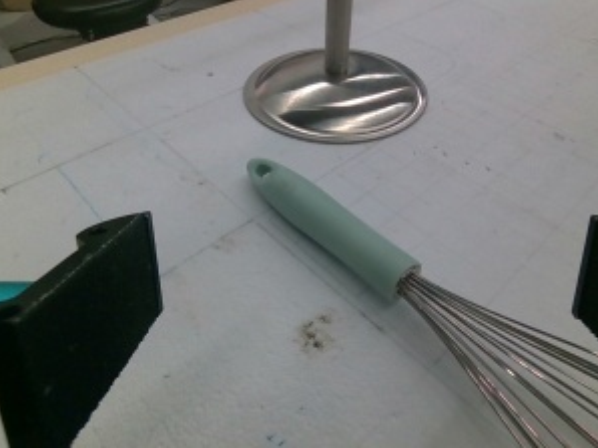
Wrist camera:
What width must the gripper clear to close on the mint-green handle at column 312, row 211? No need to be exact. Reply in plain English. Roughly 2 cm.
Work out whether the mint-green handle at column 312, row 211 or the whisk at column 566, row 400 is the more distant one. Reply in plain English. Probably the mint-green handle.
